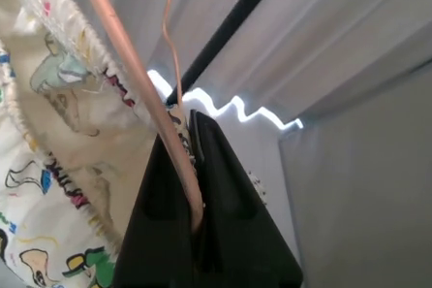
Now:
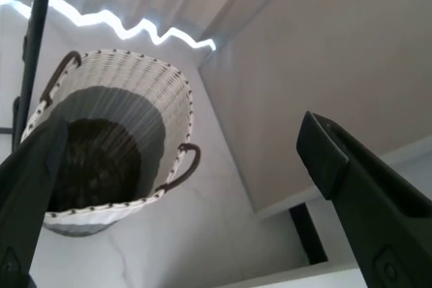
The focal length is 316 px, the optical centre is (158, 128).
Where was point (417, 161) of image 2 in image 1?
out of view
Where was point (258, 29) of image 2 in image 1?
[351, 131]
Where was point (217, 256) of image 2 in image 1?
out of view
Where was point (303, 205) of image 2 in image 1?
out of view
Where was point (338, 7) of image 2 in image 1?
out of view
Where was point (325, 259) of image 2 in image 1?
out of view
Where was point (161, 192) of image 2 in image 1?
out of view
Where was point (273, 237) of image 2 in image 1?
out of view
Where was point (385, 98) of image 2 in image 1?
out of view
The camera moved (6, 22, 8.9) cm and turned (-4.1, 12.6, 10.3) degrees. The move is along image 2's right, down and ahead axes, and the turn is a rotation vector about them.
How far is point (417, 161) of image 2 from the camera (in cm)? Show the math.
In image 1: out of view, so can't triangulate
Depth ≈ 92.1 cm
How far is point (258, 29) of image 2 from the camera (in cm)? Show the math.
In image 1: (351, 131)
Lens distortion: small
Corrected for the turn = (351, 131) rotated by (4.1, -12.6, -10.3) degrees = (263, 84)
Disparity in y = 84 − 29 = 55 px
Pixels from centre = 84 − 128 = -44 px
Depth = (focal length × move down − pixels from centre × move ahead) / disparity = (316 × 22 − (-44) × 8.9) / 55 = (6952 − (-391.6)) / 55 = 7343.6 / 55 = 133.5 cm
